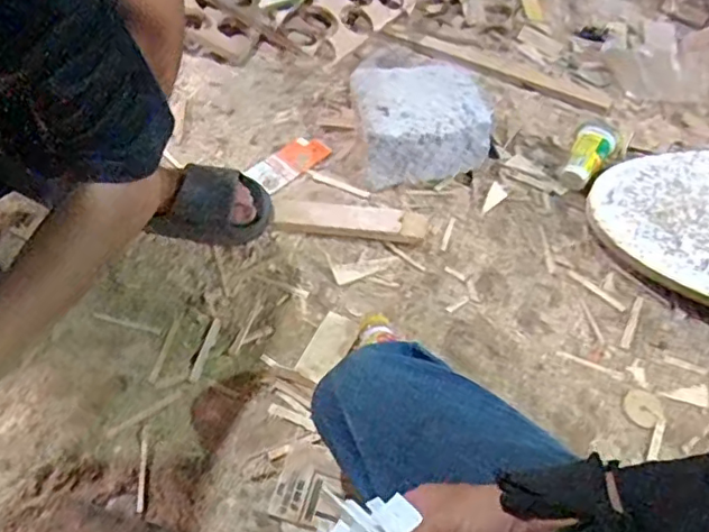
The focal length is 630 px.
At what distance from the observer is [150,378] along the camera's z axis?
0.754m

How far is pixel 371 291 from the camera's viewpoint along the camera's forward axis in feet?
2.727

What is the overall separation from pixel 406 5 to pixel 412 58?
0.310 feet

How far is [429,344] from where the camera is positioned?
77.0 centimetres

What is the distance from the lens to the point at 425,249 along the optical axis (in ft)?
2.848

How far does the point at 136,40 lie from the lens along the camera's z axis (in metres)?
0.572

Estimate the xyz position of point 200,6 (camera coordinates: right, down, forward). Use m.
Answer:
(-0.272, -0.458, 1.123)

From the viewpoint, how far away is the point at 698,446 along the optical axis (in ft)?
2.401

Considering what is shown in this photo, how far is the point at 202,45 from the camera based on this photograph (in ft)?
3.644

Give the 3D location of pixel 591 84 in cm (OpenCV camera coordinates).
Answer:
(42.4, -32.4, 112.6)

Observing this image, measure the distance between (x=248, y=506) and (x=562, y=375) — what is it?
39.8 centimetres

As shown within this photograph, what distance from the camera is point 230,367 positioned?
77.1cm

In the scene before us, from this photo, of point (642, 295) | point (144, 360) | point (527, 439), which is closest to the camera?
point (527, 439)

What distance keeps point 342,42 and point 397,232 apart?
360 millimetres

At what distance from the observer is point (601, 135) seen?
94.9 cm

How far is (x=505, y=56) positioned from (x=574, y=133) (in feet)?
0.797

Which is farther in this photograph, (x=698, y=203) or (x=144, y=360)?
(x=698, y=203)

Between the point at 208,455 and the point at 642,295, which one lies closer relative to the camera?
the point at 208,455

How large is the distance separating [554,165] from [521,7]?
45.2cm

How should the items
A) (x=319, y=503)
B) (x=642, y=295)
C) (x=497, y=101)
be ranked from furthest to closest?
(x=497, y=101), (x=642, y=295), (x=319, y=503)

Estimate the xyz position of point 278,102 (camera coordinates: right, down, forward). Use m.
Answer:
(-0.124, -0.268, 1.043)

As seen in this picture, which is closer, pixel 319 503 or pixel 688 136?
pixel 319 503

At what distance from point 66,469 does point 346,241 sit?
0.428 m
